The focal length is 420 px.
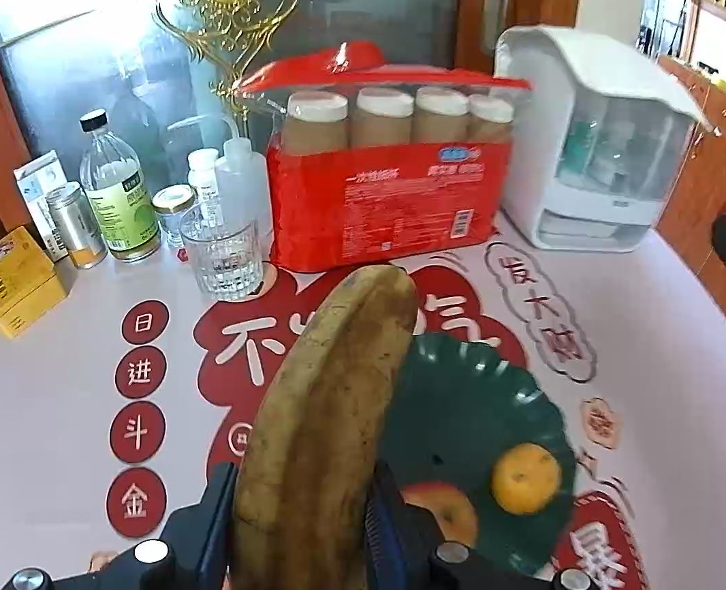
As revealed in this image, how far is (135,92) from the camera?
43.8 cm

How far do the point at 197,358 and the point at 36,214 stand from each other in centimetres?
32.6

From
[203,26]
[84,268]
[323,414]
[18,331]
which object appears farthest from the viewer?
[84,268]

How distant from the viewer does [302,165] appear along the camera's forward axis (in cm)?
36.7

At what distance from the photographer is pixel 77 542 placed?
0.760 feet

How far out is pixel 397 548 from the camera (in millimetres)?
74

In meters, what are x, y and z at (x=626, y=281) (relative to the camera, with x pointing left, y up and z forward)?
(-0.385, 0.036, 0.525)

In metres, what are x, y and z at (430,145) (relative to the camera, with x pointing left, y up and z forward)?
(-0.070, 0.150, 0.397)

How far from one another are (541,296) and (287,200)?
31.1 centimetres

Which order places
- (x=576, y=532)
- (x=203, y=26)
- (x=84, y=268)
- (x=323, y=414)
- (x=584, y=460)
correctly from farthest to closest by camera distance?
(x=84, y=268) → (x=203, y=26) → (x=584, y=460) → (x=576, y=532) → (x=323, y=414)

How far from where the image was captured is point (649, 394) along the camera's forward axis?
38.9 cm

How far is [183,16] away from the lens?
393 millimetres

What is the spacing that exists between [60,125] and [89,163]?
0.429ft

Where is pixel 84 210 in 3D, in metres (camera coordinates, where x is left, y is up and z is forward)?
(0.330, 0.118, 0.422)

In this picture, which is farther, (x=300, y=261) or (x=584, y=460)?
(x=300, y=261)

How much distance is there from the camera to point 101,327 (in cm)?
39.5

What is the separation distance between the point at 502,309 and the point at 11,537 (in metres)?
0.55

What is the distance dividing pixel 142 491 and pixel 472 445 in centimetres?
27.7

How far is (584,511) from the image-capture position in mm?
293

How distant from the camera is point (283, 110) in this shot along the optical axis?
13.59 inches

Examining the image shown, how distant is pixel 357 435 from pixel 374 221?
35.6 centimetres

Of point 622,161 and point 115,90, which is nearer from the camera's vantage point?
point 115,90
